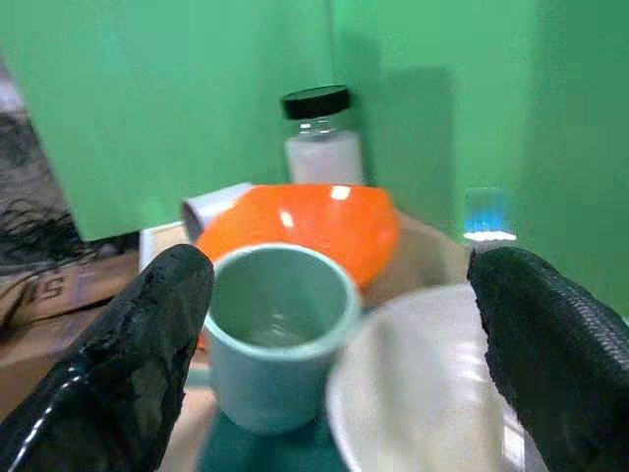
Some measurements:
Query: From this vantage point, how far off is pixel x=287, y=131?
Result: 58.8 centimetres
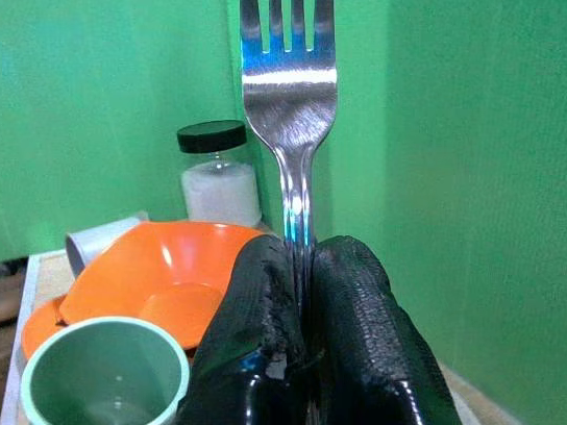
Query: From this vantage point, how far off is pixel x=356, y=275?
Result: 7.5 centimetres
